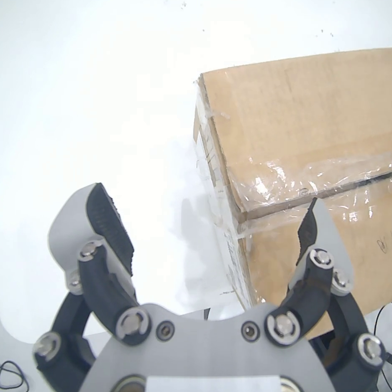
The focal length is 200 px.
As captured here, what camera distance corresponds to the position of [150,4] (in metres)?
0.311

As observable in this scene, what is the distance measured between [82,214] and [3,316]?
0.382m

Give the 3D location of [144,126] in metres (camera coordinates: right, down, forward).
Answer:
(-0.081, -0.108, 0.314)

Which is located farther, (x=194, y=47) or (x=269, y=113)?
(x=194, y=47)

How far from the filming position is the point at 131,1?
1.012ft

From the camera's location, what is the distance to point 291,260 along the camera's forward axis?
0.528 feet

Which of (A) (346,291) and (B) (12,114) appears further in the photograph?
(B) (12,114)

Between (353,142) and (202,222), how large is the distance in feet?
0.735

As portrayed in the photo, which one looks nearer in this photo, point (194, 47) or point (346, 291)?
point (346, 291)

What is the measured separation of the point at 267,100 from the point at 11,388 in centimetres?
154.6

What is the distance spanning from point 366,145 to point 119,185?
1.019 feet

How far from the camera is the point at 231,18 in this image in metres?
0.320

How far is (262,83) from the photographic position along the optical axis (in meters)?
0.159

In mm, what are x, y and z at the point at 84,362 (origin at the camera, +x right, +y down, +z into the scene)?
(-38, 57, 68)

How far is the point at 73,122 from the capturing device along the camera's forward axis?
12.09 inches

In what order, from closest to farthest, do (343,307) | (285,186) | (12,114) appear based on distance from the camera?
(343,307), (285,186), (12,114)

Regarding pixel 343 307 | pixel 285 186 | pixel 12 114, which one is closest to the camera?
pixel 343 307

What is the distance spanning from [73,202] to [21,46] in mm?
389

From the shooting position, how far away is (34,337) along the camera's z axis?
1.004 feet

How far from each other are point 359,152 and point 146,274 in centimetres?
31.4

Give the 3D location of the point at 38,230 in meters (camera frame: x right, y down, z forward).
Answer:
(-0.236, 0.051, 0.305)

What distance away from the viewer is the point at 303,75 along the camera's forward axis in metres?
0.161

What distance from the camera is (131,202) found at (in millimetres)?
314
